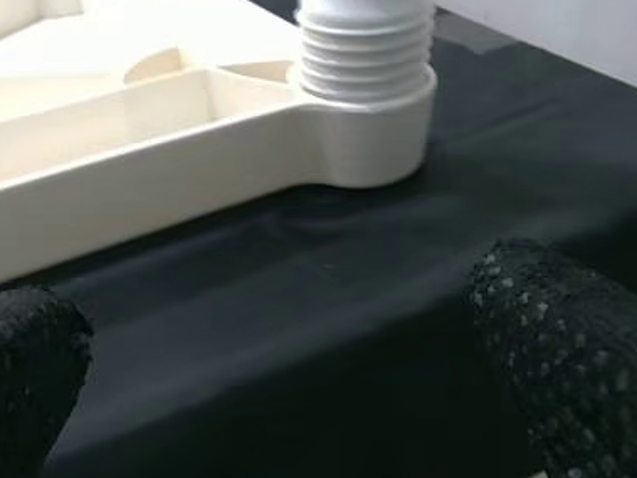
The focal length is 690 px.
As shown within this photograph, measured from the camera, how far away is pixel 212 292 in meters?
0.21

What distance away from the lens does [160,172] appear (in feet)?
0.73

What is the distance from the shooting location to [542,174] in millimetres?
267

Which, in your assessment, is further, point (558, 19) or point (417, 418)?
point (558, 19)

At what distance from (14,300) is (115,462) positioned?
99 mm

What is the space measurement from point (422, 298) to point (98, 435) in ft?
0.34

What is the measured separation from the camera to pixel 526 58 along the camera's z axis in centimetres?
35.6

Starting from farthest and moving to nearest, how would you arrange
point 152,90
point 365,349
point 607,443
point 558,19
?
point 558,19 → point 152,90 → point 365,349 → point 607,443

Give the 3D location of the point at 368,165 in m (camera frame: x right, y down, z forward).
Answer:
(0.017, -0.026, 0.249)

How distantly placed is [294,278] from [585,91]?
18.4cm

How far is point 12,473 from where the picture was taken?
0.07 meters

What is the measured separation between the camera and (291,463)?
19.9cm

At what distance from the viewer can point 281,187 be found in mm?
253

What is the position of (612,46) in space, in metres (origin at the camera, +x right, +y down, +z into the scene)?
(0.144, -0.095, 0.357)

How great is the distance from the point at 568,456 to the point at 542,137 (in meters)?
0.23

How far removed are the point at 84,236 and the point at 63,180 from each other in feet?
0.07

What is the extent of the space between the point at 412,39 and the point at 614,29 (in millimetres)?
172

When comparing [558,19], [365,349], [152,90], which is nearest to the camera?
[365,349]

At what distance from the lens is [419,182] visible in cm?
26.1

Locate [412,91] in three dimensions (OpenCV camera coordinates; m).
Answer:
(0.032, -0.051, 0.241)

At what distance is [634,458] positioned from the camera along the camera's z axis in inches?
2.76

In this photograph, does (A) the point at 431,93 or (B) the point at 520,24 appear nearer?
(A) the point at 431,93
